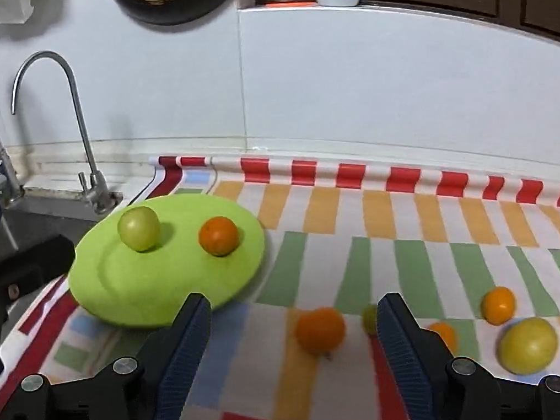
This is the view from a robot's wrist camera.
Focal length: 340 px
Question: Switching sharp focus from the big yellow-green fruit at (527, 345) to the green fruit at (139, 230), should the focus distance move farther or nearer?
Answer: farther

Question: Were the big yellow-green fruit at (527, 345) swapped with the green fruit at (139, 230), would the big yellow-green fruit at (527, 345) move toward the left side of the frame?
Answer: yes

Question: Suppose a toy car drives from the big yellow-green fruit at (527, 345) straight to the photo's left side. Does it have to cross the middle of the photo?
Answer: yes

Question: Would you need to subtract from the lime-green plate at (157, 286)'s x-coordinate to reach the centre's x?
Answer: no

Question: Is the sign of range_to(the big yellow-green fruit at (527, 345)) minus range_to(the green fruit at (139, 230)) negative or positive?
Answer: negative

